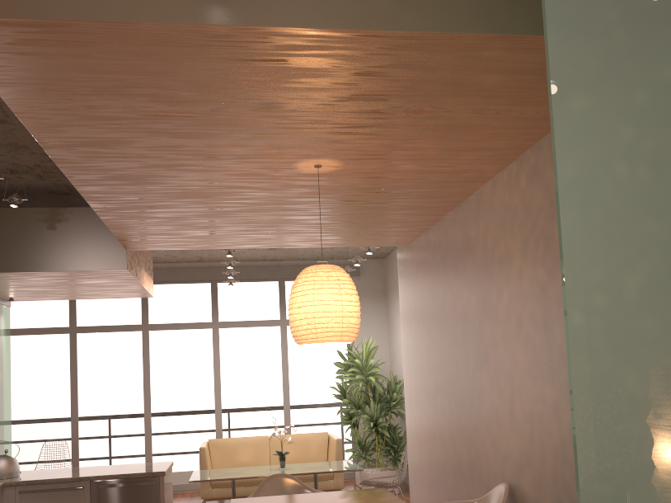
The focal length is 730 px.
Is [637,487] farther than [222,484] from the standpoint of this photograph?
No

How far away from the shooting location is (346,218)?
5.70m

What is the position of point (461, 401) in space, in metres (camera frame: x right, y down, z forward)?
(0.94, 1.12, 5.37)

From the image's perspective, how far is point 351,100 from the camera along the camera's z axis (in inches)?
130

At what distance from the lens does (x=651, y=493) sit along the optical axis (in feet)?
4.70

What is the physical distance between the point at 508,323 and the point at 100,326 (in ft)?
25.5

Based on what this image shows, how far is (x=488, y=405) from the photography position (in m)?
4.78

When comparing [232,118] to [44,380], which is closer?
[232,118]

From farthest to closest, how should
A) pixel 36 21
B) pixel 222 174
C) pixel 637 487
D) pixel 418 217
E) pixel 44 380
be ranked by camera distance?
1. pixel 44 380
2. pixel 418 217
3. pixel 222 174
4. pixel 36 21
5. pixel 637 487

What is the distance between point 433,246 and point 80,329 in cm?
656

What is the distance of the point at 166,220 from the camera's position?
217 inches

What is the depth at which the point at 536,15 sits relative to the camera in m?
2.77

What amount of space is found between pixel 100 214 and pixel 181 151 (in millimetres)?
1590

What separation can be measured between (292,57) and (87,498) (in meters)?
4.15

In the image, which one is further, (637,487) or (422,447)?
(422,447)

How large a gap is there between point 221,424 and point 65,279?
442 cm

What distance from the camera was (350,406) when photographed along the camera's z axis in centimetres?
966

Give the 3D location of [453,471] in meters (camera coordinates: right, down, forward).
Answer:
(0.93, 1.72, 5.56)

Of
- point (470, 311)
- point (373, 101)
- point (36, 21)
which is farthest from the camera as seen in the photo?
point (470, 311)

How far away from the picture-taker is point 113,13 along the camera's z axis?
2550 millimetres

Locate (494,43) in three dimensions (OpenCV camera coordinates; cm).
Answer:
(60, -78, 281)

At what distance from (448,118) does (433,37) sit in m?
0.87

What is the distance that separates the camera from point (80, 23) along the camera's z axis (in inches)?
100
